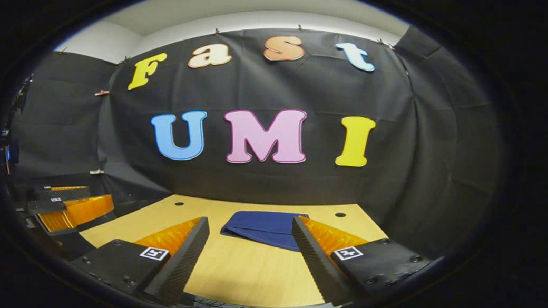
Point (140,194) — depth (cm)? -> 75.4 centimeters
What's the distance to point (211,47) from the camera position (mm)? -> 623 millimeters
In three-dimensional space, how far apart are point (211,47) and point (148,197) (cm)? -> 103.1 centimeters
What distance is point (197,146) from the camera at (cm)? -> 74.2 centimeters
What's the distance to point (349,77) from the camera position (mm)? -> 654 millimeters
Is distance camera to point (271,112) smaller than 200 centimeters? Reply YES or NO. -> YES
